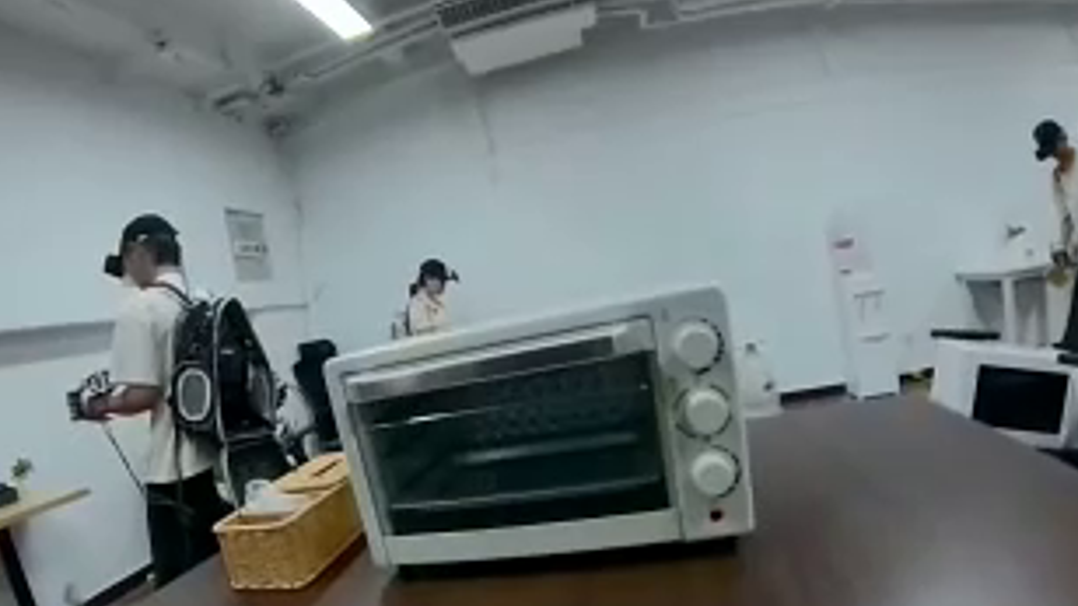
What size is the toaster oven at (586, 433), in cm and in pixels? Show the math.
Real size: about 41.4 cm
Edge pixels: (356, 470), (744, 408)
Apparent size = sqrt((744 - 356)^2 + (470 - 408)^2) = 393 px
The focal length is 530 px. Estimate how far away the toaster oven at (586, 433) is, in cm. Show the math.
Depth = focal length * real size / apparent size = 530 * 41.4 / 393 = 55.8 cm
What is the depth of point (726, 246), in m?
3.515
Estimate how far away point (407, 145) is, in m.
4.025
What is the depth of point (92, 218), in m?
2.493
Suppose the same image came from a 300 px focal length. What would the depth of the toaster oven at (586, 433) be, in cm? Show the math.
Depth = focal length * real size / apparent size = 300 * 41.4 / 393 = 31.6 cm
